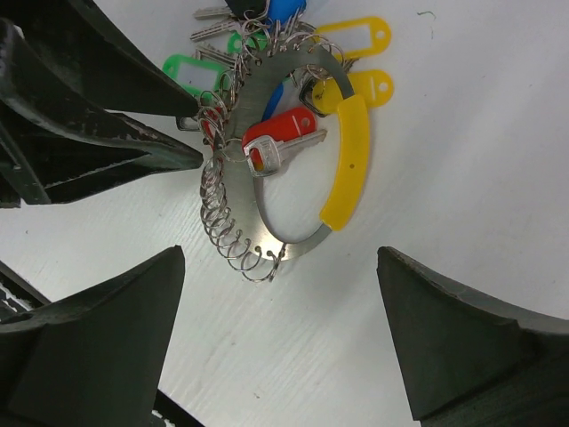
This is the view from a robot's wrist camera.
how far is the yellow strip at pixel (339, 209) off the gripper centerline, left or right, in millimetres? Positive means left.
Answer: -36
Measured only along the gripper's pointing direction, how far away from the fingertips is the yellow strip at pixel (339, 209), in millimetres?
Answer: 56
